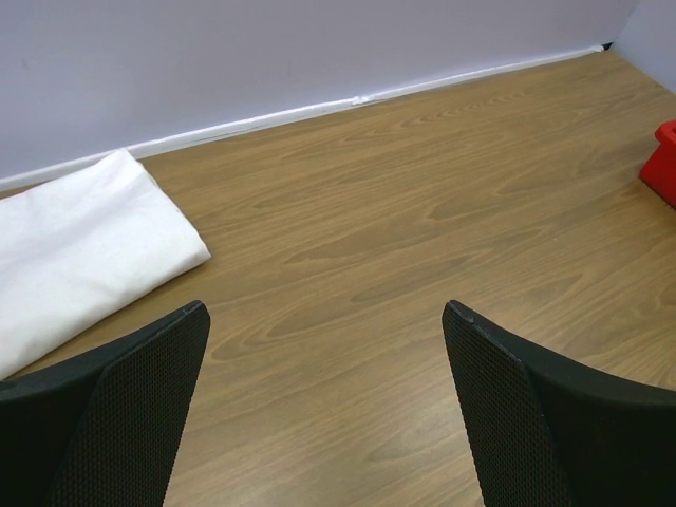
camera to the folded white t-shirt at (79, 254) distance pls
410 millimeters
the depth at the surface at (161, 61)?
503 millimeters
Tell me which of the surface at (18, 73) and the surface at (576, 113) sits nearer to the lens.
The surface at (18, 73)
Given the surface at (444, 102) and the surface at (86, 154), return the one farther from the camera.
The surface at (444, 102)
